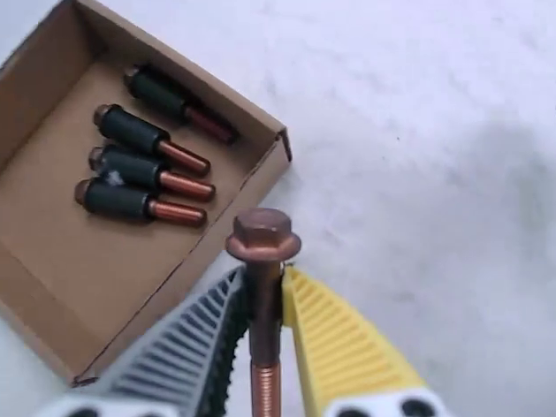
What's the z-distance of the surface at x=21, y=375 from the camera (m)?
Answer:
0.239
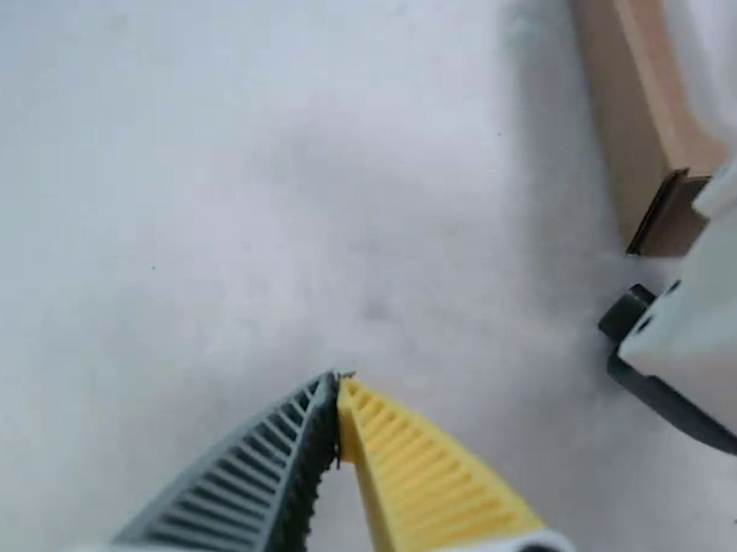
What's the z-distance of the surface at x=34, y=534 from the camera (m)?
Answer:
0.181
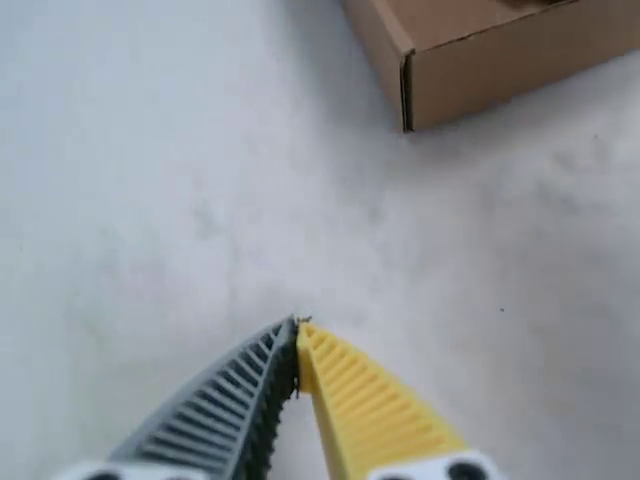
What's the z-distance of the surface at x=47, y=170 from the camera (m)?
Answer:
0.232
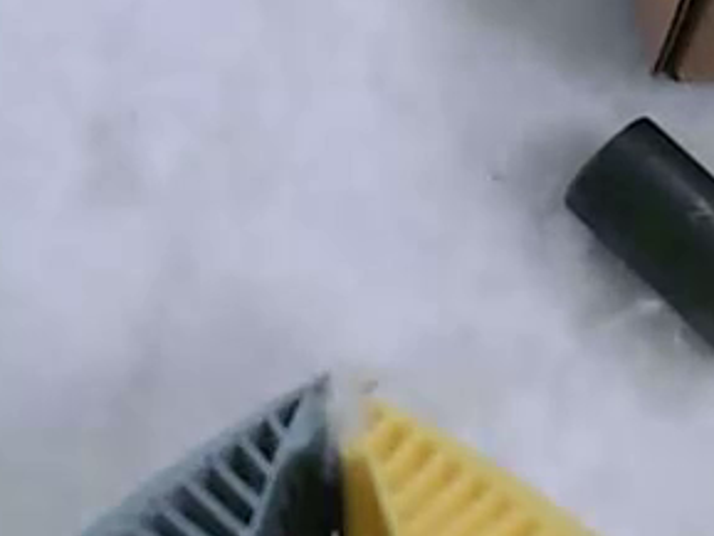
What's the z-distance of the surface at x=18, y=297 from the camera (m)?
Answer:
0.181
